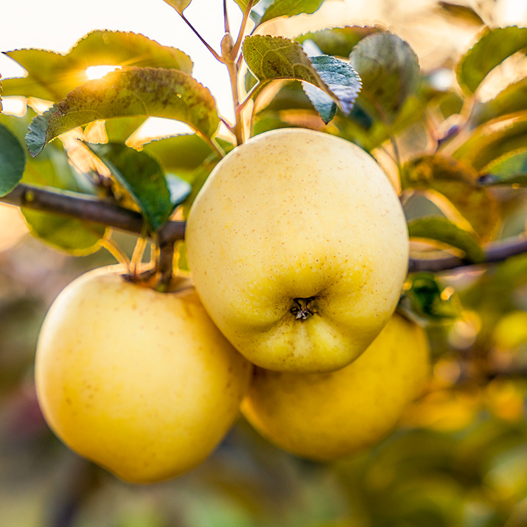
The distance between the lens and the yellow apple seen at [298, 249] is 22 cm.
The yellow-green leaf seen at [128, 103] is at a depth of 23 cm.
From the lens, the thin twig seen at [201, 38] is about 23 cm away.
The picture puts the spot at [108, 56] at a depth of 27 cm.
